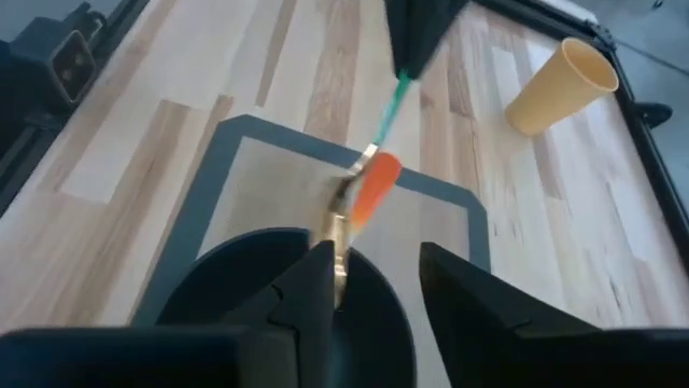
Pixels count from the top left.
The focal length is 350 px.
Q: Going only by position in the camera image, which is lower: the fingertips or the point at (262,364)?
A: The point at (262,364)
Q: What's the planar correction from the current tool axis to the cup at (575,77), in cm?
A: 24.8 centimeters to the right / 4.4 centimeters up
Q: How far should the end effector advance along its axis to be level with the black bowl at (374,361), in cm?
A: Approx. 6.7 centimeters
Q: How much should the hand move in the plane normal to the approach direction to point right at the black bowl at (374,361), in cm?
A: 0.7 centimeters to the right / 11.4 centimeters down
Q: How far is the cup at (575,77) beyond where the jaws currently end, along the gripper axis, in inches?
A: Approx. 12.5 inches
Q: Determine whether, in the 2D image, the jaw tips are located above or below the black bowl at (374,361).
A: Above
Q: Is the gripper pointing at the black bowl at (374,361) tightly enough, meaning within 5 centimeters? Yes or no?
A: No
